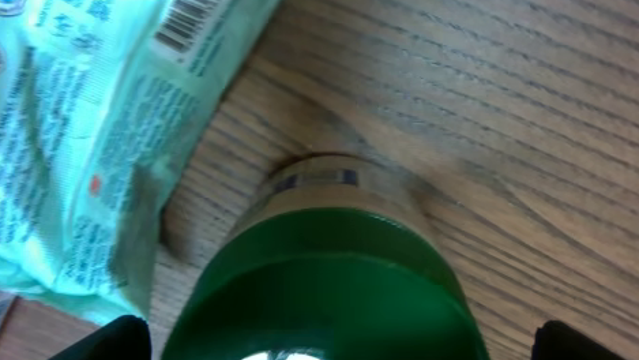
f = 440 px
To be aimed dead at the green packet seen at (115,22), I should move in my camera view up.
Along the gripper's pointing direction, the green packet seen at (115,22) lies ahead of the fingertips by 58 mm.
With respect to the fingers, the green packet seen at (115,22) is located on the left.
